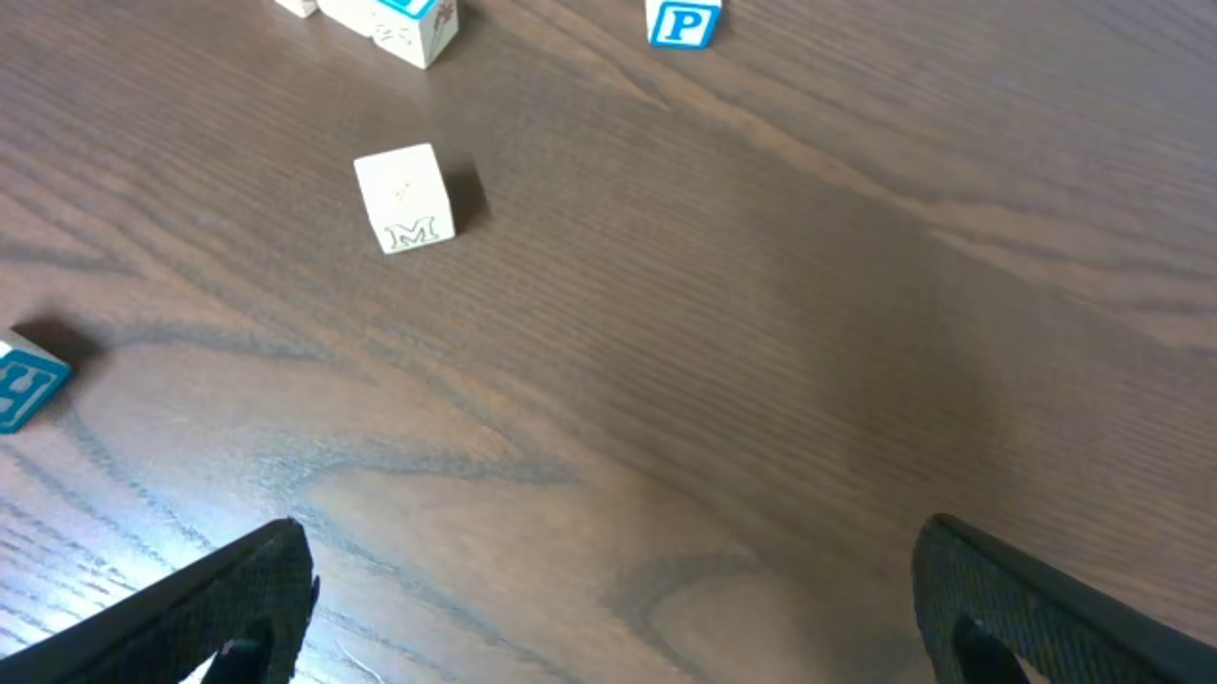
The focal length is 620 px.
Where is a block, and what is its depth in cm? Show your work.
Pixel: (404, 189)
Endpoints: (393, 150), (417, 245)
Apparent size = √((417 - 393)² + (245 - 150)²) = 98 px
Physical size ≈ 3.8 cm
Depth = focal length × physical size / apparent size = 620 × 3.8 / 98 = 24.0 cm
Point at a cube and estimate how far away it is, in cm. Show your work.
Pixel: (428, 35)
Endpoints: (373, 34), (453, 34)
Apparent size = 453 - 373 = 80 px
Physical size ≈ 3.6 cm
Depth = focal length × physical size / apparent size = 620 × 3.6 / 80 = 27.9 cm
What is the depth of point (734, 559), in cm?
24.3
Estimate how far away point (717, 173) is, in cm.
29.5
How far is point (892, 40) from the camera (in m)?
0.337
